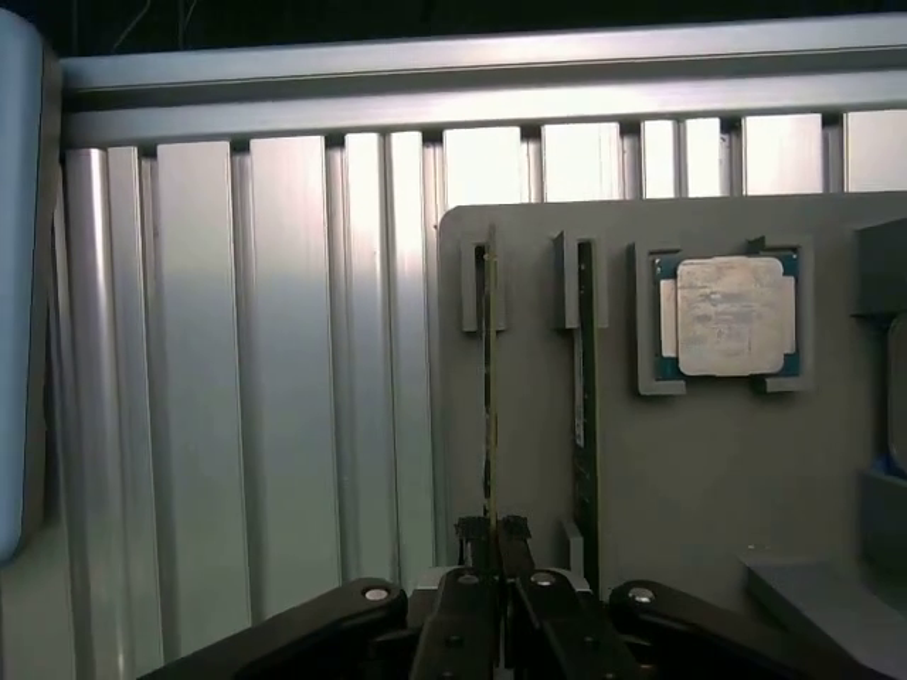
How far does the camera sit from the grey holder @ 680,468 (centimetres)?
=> approx. 21.8 centimetres
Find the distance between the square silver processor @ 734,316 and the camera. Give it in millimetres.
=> approx. 203 millimetres
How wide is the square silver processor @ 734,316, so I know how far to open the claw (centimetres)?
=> approx. 3.9 centimetres
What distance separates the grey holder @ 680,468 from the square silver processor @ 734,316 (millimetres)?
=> approx. 62 millimetres
